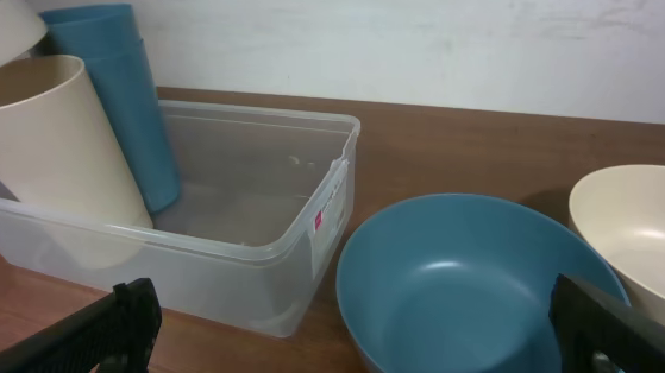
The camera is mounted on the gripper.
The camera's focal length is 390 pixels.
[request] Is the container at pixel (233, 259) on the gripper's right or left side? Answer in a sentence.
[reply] For alignment with the container at pixel (233, 259), the direction of travel is left.
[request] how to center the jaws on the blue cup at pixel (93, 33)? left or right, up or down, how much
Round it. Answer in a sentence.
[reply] To line the gripper up with the blue cup at pixel (93, 33), it should move 20 centimetres to the left and 3 centimetres up.
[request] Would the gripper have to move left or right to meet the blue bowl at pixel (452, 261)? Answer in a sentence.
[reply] For alignment with the blue bowl at pixel (452, 261), the direction of travel is right.
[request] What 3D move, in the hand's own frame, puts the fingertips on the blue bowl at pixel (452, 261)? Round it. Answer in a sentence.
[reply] Move the gripper 9 centimetres to the right, 13 centimetres down and 18 centimetres forward.
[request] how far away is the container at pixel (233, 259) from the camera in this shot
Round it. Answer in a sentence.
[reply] From the look of it, the container at pixel (233, 259) is 22 centimetres from the camera.
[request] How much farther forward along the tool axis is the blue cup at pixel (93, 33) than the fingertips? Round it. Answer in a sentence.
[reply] Along the gripper's pointing direction, the blue cup at pixel (93, 33) lies ahead of the fingertips by 24 centimetres.
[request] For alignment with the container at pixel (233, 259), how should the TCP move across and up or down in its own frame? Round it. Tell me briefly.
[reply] You'd move 6 centimetres to the left and 7 centimetres down.
